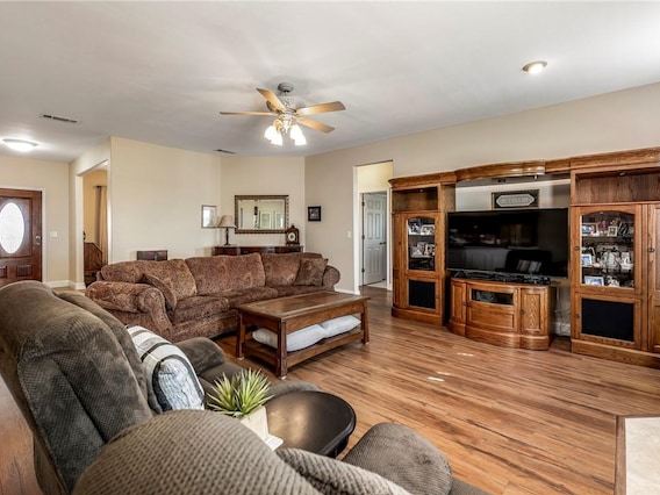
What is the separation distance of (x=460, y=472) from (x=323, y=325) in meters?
1.83

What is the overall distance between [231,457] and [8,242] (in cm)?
900

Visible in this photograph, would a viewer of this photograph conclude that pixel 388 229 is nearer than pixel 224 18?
No

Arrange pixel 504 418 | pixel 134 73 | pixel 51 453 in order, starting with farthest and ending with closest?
1. pixel 134 73
2. pixel 504 418
3. pixel 51 453

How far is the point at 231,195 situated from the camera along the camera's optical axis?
22.7 feet

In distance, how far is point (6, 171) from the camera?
6.81m

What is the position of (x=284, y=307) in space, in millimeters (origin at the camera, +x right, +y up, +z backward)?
(-421, -553, -3236)

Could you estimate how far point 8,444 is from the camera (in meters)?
2.06

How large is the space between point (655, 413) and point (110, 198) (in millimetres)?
6608

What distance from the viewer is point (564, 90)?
3.61 m

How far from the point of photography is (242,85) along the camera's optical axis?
11.5ft

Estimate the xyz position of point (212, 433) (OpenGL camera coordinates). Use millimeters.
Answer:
(-143, -227, -428)

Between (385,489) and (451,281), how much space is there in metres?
4.14

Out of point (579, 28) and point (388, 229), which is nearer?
point (579, 28)

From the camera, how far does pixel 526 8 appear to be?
232 cm

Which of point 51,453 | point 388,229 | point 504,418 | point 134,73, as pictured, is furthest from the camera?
point 388,229

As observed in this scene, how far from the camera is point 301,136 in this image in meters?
3.49

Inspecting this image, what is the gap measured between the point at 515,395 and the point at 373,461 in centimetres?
204

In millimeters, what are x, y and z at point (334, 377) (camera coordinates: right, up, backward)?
(36, -1094, -2953)

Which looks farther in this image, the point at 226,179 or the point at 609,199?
the point at 226,179

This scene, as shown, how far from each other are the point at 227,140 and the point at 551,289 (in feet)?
16.2

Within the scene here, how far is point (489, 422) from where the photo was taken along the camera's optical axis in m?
2.26

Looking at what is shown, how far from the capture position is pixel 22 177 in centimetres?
700
